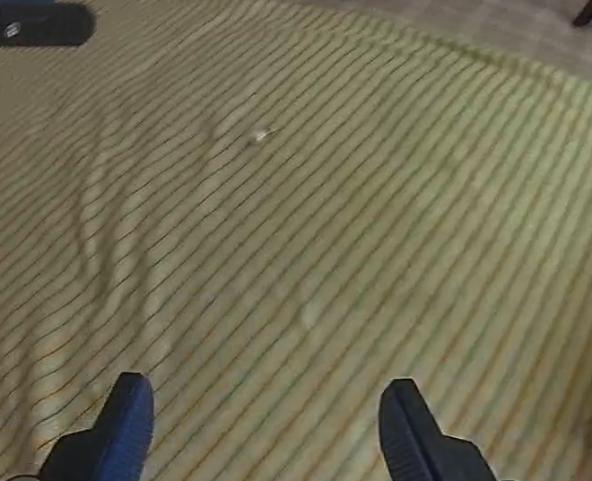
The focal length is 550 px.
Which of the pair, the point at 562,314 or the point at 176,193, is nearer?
the point at 562,314

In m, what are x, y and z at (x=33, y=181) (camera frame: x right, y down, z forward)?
(-0.162, -0.037, 0.315)

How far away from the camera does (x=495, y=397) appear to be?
0.213 m

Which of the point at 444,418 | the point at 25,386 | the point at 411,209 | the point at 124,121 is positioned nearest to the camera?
the point at 444,418

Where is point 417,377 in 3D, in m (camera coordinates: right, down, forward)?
(0.051, 0.057, 0.222)

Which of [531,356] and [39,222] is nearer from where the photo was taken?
[531,356]

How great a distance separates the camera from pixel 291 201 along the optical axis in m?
0.288

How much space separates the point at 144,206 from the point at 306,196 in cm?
8.8

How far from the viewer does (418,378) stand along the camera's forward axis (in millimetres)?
221

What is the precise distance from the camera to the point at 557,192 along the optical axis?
0.280m

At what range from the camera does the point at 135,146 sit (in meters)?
0.325

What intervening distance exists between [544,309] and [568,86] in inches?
7.08

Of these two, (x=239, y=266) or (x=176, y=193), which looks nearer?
(x=239, y=266)

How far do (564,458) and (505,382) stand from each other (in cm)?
4.2

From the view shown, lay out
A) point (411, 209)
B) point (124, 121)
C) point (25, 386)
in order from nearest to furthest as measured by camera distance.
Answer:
point (25, 386), point (411, 209), point (124, 121)

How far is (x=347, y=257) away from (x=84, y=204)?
15.2 centimetres

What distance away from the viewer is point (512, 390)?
0.213m

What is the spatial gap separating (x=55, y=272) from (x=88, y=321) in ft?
0.134

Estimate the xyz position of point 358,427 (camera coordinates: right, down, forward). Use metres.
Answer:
(0.025, 0.074, 0.211)

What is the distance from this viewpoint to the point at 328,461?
0.203 metres

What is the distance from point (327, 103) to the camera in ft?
1.108

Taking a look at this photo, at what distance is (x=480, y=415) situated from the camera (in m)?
0.208

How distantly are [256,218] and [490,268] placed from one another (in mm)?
119
